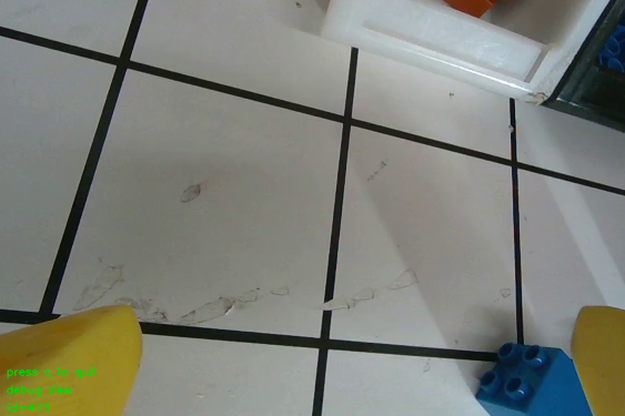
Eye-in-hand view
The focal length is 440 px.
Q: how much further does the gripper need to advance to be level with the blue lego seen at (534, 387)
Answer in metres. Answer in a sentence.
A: The along-axis distance from the fingertips to the blue lego seen at (534, 387) works out to 0.048 m.
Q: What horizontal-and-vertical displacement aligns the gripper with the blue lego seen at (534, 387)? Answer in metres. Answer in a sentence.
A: Lining up the fingers on the blue lego seen at (534, 387) means moving them 0.072 m right and 0.083 m down.
